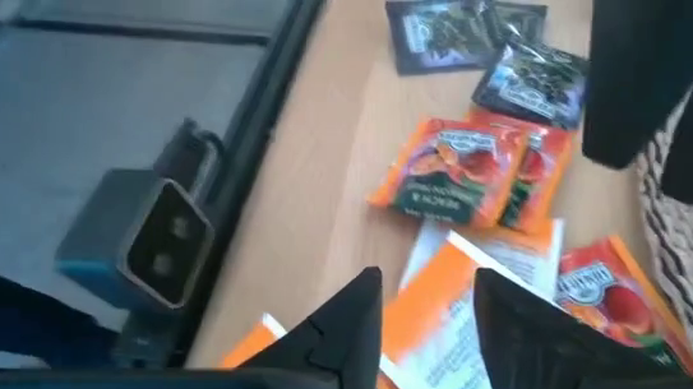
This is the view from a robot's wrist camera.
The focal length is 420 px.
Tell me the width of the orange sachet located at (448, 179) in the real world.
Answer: 6.1 cm.
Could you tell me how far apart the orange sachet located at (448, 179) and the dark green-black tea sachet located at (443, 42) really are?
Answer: 11.9 cm.
